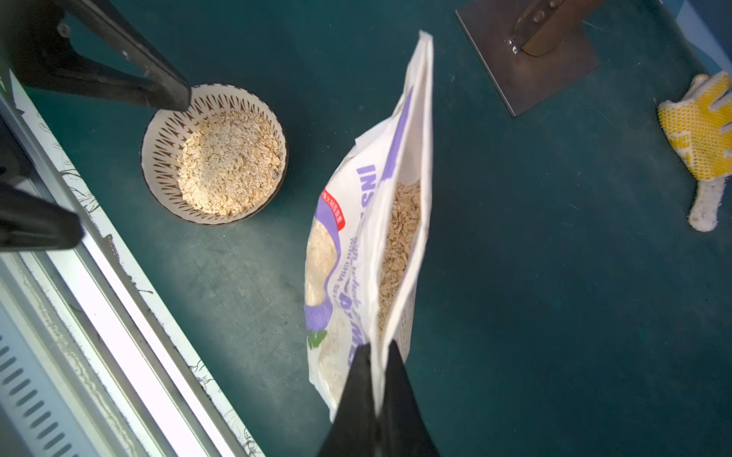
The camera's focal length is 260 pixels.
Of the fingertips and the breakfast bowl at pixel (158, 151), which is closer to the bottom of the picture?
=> the fingertips
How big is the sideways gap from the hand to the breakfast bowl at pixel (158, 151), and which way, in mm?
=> left by 172 millimetres
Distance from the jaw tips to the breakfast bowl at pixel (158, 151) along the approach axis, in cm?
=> approx. 14.8 centimetres
